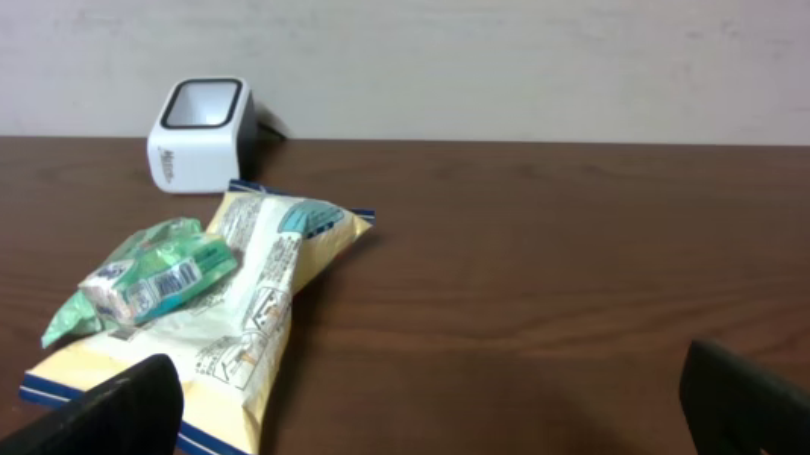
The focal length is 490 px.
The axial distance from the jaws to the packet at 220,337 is 0.145 m.
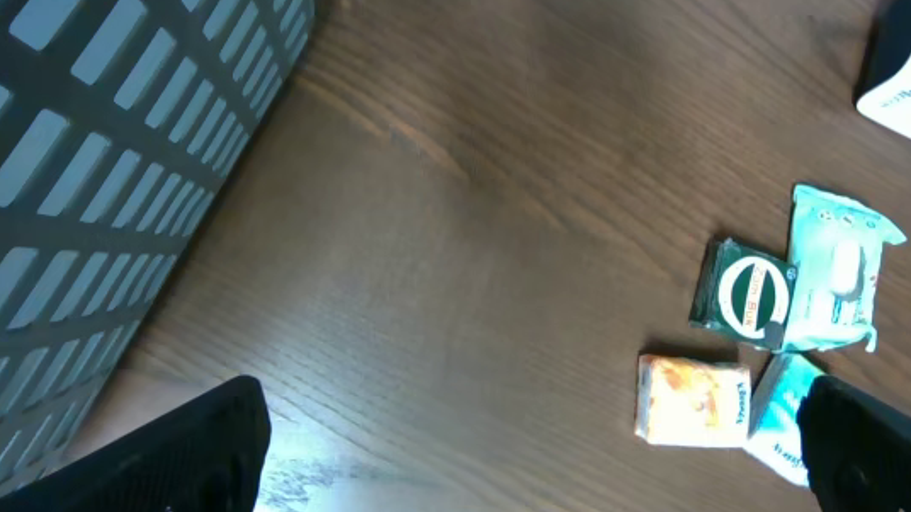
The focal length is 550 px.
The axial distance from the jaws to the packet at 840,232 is 0.291 m.
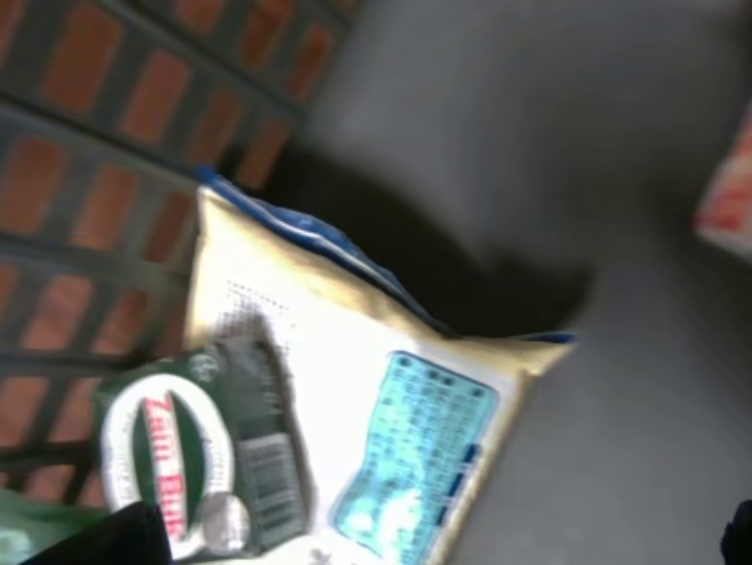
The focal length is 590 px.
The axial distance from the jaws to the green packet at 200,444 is 0.069 m.
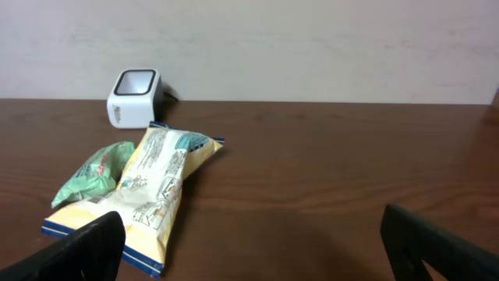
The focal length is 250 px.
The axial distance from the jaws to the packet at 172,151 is 0.219 m.
